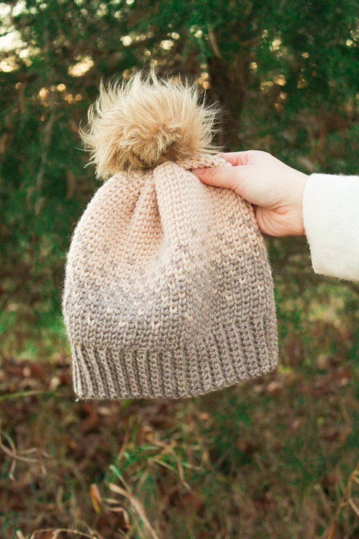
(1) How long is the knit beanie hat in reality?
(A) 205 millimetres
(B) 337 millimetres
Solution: (B)
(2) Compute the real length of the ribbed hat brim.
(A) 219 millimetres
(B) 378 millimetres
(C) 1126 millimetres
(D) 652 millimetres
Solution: (A)
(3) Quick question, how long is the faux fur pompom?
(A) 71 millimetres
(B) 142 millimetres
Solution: (B)
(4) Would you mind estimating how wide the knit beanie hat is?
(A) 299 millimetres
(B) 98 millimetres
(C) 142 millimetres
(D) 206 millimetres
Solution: (D)
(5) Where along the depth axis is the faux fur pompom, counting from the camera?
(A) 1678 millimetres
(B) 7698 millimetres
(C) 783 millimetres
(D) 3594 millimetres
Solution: (C)
